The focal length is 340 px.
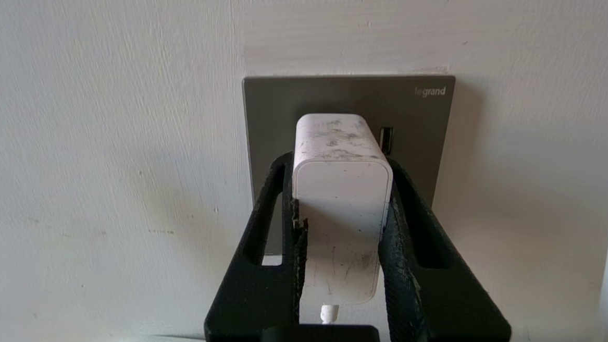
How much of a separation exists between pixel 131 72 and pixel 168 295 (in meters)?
0.12

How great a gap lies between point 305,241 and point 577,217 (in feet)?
0.53

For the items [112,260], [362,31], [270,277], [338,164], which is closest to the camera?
[270,277]

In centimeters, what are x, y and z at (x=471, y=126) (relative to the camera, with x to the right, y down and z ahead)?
(7.9, -2.1, 16.0)

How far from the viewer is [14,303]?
0.651 ft

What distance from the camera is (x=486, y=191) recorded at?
6.78 inches

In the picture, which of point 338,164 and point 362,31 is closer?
point 338,164

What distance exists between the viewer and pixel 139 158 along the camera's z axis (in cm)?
16.5

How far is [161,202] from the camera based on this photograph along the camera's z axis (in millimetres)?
174

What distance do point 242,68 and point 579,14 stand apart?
0.14 meters

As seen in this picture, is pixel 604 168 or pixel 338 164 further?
pixel 604 168

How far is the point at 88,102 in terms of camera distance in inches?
6.12

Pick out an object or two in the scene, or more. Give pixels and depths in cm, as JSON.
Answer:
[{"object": "wall socket", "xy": [421, 122], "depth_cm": 15.2}, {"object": "adapter", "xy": [342, 195], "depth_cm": 10.4}]

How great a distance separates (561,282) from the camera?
7.65 inches

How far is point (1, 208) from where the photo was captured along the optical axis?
0.574 ft

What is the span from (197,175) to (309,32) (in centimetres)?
8.6

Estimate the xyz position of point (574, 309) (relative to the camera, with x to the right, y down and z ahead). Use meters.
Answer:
(0.165, 0.085, 0.202)

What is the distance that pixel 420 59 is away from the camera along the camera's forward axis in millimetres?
148
